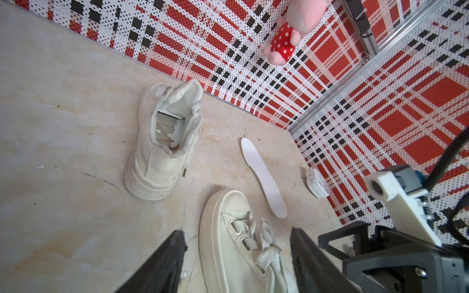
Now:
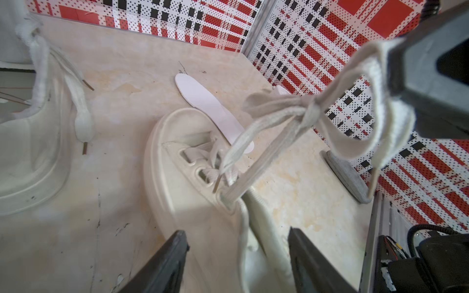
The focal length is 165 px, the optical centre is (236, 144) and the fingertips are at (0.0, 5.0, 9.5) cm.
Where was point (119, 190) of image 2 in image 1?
[195, 209]
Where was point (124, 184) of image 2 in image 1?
[198, 206]
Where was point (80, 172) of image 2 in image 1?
[179, 187]
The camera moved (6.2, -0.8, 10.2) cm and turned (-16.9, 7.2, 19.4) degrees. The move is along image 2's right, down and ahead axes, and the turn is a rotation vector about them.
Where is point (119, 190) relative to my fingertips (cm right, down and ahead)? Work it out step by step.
In image 1: (195, 209)
Lens distortion: small
Without the rotation = (195, 209) rotated by (16.9, -7.2, -19.4) degrees = (192, 172)
Shift in x = 192 − 119 = 73 px
Pixels from centre = 192 − 236 = -44 px
Depth = (focal length × move right − pixels from centre × move ahead) / shift = (165 × 6.2 − (-44) × 10.2) / 73 = (1023 − (-448.8)) / 73 = 1471.8 / 73 = 20.2 cm
Right of the camera ≈ -14.4 cm
Down from the camera ≈ 5.2 cm
Offset = (right, down, depth) − fingertips = (-14.4, 5.2, 20.2) − (0.0, 5.0, 9.5) = (-14.4, 0.2, 10.7) cm
Between the fingers? no
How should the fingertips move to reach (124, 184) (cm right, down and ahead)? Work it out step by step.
In image 1: (198, 206)
Lens distortion: small
Without the rotation = (198, 206) rotated by (16.9, -7.2, -19.4) degrees = (193, 168)
Shift in x = 193 − 124 = 69 px
Pixels from centre = 193 − 236 = -43 px
Depth = (focal length × move right − pixels from centre × move ahead) / shift = (165 × 6.2 − (-43) × 10.2) / 69 = (1023 − (-438.6)) / 69 = 1461.6 / 69 = 21.2 cm
Right of the camera ≈ -14.5 cm
Down from the camera ≈ 4.8 cm
Offset = (right, down, depth) − fingertips = (-14.5, 4.8, 21.2) − (0.0, 5.0, 9.5) = (-14.5, -0.2, 11.7) cm
Between the fingers? no
